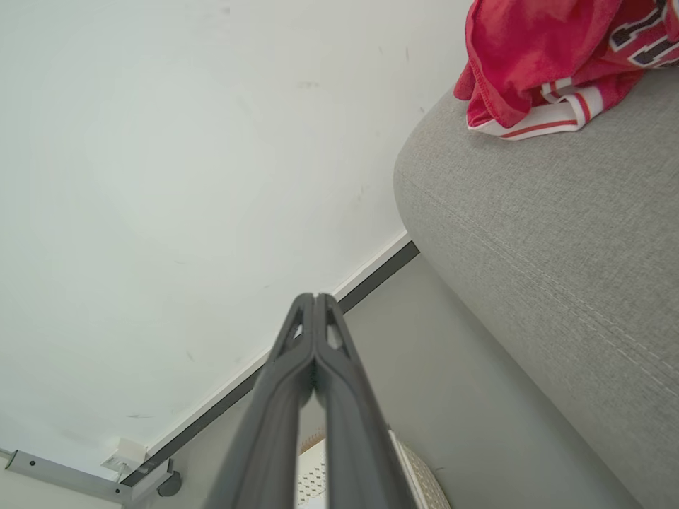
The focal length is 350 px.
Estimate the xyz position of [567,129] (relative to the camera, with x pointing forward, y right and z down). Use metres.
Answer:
(0.244, 0.153, -0.084)

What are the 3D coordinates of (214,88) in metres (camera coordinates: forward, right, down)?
(0.580, -0.208, -0.275)

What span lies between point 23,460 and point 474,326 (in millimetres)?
1038

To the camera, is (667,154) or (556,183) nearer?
(667,154)

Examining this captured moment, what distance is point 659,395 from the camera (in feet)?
0.52

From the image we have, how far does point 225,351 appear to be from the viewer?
2.747 feet

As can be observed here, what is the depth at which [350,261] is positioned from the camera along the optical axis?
31.09 inches

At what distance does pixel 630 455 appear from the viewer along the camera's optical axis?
18.1 cm

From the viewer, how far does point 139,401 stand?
0.86 metres

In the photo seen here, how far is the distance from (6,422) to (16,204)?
0.65 meters

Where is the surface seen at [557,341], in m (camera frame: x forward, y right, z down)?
(0.216, 0.135, 0.054)

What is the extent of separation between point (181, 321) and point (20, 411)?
529mm

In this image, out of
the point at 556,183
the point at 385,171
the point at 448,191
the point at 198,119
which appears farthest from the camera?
the point at 385,171

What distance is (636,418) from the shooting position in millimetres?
170

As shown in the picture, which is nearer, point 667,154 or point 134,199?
point 667,154

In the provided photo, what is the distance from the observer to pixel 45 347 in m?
0.73

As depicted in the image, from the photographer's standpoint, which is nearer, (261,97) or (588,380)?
(588,380)

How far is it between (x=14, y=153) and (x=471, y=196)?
28.44 inches

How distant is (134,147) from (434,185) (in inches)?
20.60

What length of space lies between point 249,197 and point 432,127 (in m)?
0.39

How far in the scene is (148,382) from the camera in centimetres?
83.4

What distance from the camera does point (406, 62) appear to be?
625 mm

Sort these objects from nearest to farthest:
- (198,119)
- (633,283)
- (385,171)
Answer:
(633,283) → (198,119) → (385,171)
